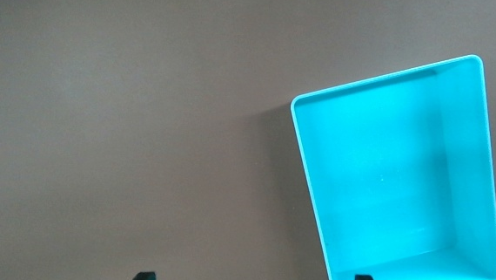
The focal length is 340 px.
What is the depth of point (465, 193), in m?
0.502
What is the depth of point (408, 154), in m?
0.531
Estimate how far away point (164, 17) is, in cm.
48.0
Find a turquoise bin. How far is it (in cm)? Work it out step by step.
Location: (395, 148)
Edges: (313, 207), (492, 167)
Size in the image = sqrt((492 - 313)^2 + (207 - 167)^2) = 183 px
True size: about 25.7 cm
Depth = focal length * true size / size in the image = 340 * 25.7 / 183 = 47.7 cm
